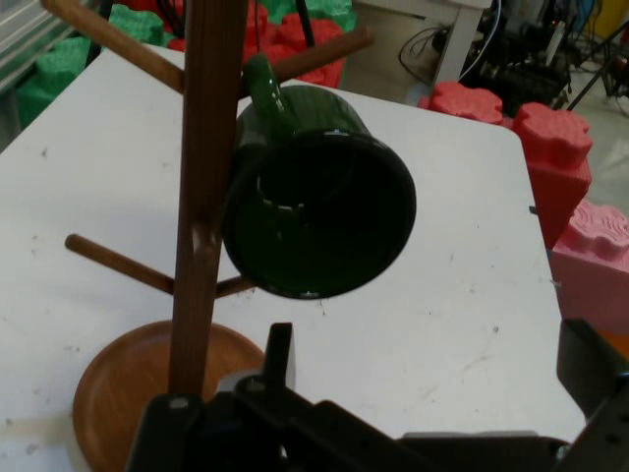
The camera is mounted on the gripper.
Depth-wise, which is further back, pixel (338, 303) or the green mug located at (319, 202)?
Between pixel (338, 303) and the green mug located at (319, 202), the more distant from the lens is pixel (338, 303).
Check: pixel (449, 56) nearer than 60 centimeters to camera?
no
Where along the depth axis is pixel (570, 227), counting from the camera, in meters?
The camera sees pixel (570, 227) at a depth of 1.084 meters.
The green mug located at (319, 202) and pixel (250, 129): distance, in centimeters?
The straight-line distance between the green mug located at (319, 202) and pixel (250, 129) is 8.0 centimeters.
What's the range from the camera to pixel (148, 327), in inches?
Pixel (148, 327) lies at roughly 18.5 inches from the camera.
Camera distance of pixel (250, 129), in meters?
The camera sees pixel (250, 129) at a depth of 0.287 meters.
